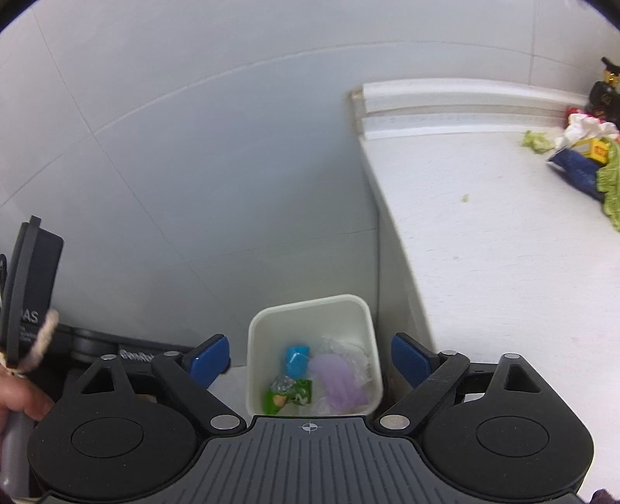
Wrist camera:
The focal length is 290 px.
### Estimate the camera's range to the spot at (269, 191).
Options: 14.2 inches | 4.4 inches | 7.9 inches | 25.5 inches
14.2 inches

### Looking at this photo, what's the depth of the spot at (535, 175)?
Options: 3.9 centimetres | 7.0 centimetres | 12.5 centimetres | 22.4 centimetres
22.4 centimetres

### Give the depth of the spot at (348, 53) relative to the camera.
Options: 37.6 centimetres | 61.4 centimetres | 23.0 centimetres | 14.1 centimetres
23.0 centimetres

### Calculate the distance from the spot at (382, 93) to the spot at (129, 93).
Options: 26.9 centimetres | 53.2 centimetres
26.9 centimetres

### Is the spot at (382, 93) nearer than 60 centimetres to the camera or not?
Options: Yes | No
Yes

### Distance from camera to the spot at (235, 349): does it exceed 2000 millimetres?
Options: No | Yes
No

